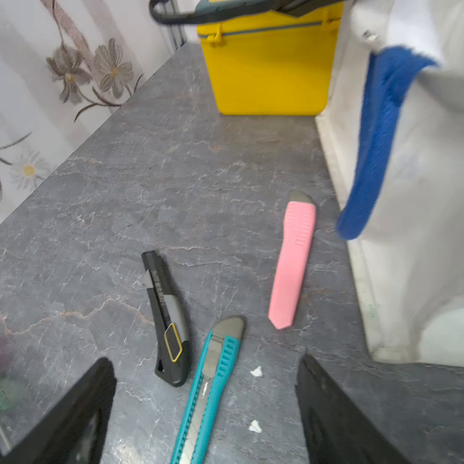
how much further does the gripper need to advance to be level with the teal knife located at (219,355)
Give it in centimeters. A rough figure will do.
12 cm
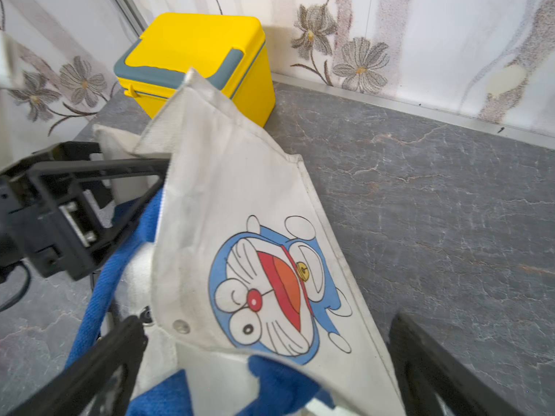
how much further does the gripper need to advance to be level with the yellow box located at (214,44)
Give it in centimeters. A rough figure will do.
34 cm
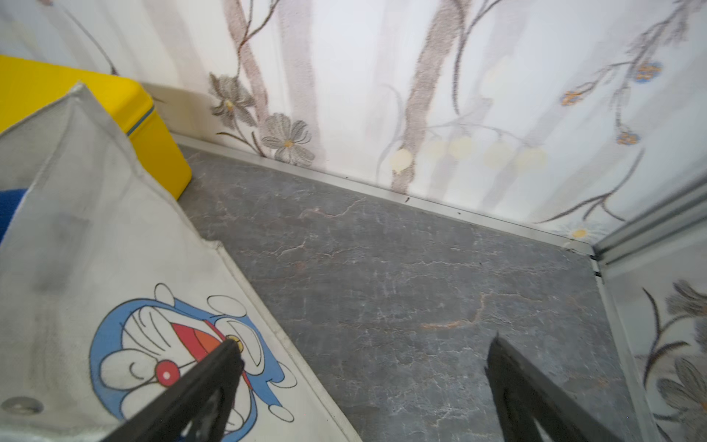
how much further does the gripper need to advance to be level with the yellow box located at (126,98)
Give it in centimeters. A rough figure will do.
24 cm
